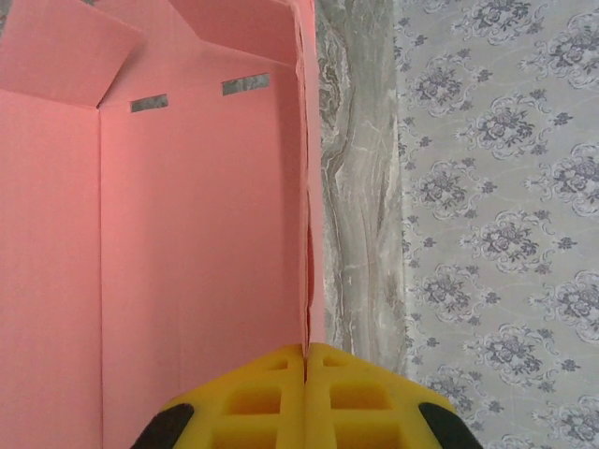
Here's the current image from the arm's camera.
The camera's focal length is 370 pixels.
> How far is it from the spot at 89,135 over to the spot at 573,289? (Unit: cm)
Around 40.4 cm
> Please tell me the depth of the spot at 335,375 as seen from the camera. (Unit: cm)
Around 7.4 cm
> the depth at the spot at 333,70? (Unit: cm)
Around 30.2 cm
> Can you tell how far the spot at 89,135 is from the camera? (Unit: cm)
Around 14.9 cm
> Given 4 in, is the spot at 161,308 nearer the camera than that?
No
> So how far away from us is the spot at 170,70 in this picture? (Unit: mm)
Around 145 mm
